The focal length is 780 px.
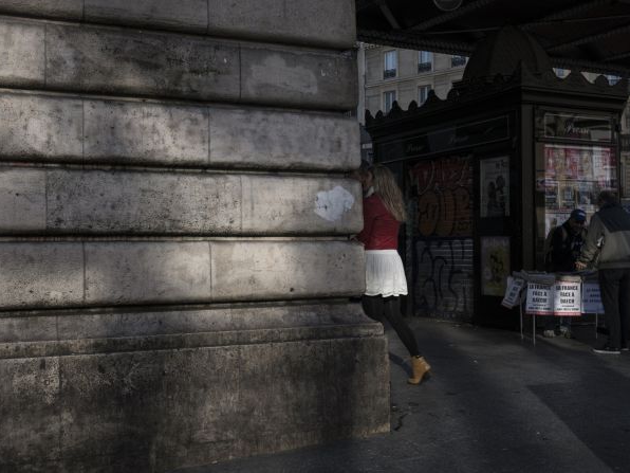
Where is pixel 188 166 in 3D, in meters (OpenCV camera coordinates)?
(-0.77, -0.42, 4.73)

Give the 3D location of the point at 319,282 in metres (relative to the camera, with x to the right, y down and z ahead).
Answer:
(0.03, 0.29, 5.05)

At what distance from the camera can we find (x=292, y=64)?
4.99 meters

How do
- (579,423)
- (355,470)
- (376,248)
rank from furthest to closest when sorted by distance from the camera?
(376,248), (579,423), (355,470)

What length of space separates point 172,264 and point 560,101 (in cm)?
679

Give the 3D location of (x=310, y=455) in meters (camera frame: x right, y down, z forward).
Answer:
(-0.03, 1.29, 4.61)

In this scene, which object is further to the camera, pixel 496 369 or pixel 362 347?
pixel 496 369

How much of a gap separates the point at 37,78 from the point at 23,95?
12 cm

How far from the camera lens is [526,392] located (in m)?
6.35

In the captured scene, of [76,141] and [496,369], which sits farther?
[496,369]

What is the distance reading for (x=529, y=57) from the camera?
12116 millimetres

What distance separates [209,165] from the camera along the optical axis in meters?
4.78

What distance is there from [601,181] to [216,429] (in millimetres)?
7451

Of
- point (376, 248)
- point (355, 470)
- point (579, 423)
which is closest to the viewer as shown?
point (355, 470)

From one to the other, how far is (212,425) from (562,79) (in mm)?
7079

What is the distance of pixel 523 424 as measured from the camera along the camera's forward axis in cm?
529

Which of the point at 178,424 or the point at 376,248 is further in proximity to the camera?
the point at 376,248

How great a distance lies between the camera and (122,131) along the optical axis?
4.51 metres

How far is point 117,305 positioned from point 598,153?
25.2ft

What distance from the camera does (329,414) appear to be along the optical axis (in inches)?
192

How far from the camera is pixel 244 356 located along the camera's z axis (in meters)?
4.69

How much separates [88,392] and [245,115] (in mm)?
1898

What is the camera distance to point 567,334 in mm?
9532
